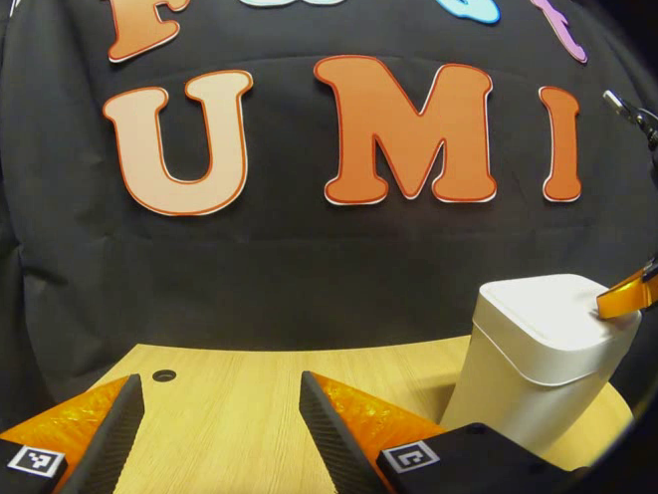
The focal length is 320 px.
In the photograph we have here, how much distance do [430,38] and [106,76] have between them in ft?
2.27

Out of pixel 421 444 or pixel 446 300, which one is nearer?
pixel 421 444

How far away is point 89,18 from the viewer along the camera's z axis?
0.41 meters

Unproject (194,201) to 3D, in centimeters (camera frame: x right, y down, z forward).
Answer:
(-24.2, -9.6, 54.0)

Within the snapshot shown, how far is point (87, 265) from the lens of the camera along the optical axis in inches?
20.84

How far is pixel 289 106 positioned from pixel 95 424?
560mm

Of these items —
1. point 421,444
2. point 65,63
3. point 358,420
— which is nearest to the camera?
point 421,444

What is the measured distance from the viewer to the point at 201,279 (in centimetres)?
58.2

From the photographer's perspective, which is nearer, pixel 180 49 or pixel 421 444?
pixel 421 444

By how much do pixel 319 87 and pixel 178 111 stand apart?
0.27 meters

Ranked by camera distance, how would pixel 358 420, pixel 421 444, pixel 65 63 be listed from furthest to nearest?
pixel 65 63 → pixel 358 420 → pixel 421 444

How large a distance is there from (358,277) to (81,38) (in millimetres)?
884

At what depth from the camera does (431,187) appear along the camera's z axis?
0.56 m

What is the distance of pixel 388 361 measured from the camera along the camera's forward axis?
1.990ft

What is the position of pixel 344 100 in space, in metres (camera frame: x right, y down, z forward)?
(0.047, -0.284, 0.508)

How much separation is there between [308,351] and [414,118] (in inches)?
21.94

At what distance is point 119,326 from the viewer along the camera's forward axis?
0.58m

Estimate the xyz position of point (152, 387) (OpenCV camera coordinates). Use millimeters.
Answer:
(-291, 296, 455)

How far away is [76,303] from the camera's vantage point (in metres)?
0.52

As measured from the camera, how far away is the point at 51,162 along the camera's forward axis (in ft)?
1.51

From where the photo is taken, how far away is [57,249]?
49.0 centimetres

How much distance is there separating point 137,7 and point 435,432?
0.85 m

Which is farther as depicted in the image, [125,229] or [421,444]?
[125,229]
